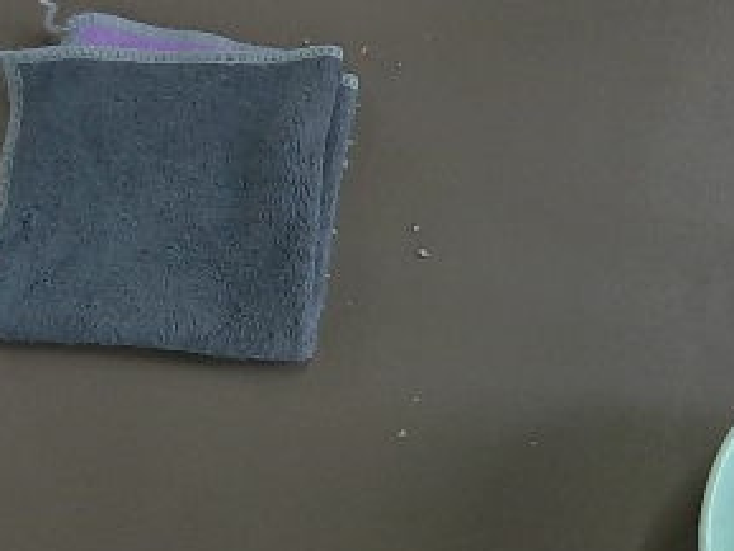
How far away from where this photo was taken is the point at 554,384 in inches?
16.38

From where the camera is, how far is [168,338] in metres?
0.422

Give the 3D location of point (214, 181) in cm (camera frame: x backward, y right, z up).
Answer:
(-44.1, -5.6, 3.5)

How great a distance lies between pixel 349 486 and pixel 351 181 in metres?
0.115

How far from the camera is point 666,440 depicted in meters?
0.406

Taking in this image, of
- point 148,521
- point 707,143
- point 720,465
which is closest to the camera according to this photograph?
point 720,465

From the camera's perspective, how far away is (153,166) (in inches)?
17.50

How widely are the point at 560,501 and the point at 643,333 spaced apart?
0.069m

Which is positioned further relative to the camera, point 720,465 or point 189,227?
point 189,227

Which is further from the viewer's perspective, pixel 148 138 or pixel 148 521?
pixel 148 138

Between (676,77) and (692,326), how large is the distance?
0.332 ft

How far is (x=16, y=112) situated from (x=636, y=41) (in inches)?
9.45

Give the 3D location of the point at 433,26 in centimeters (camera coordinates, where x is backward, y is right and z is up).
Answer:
(-46.6, 2.6, 9.9)

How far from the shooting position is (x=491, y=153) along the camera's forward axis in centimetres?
44.7

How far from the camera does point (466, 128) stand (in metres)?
0.451

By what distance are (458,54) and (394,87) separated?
2.9 centimetres

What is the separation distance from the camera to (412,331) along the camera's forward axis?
0.426 meters

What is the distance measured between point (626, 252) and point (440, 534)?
124 millimetres

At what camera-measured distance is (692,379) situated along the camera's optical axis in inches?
16.25

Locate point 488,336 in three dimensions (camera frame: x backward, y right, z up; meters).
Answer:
(-0.423, 0.044, -0.022)

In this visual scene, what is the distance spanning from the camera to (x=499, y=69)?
0.458 metres

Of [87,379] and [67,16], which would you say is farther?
[67,16]

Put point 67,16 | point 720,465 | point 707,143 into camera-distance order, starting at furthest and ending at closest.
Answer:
1. point 67,16
2. point 707,143
3. point 720,465
